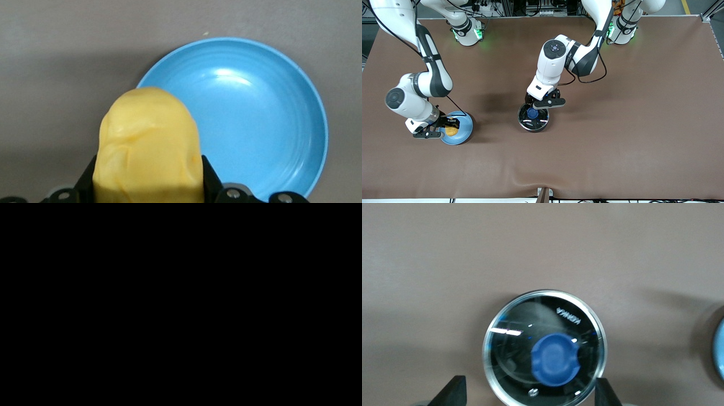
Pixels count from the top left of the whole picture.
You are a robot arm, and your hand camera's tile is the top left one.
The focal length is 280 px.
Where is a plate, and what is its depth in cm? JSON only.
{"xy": [258, 116], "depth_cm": 28.0}
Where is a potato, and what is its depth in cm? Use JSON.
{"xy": [147, 166], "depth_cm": 12.1}
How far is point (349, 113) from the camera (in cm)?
27.9
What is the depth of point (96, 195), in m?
0.125
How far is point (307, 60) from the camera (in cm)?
27.9
